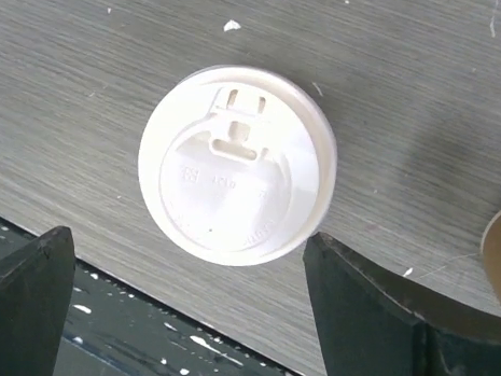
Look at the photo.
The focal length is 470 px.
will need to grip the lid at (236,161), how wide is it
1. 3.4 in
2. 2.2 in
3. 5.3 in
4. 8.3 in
1. 3.4 in

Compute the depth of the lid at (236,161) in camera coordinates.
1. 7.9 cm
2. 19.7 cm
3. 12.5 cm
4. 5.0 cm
2. 19.7 cm

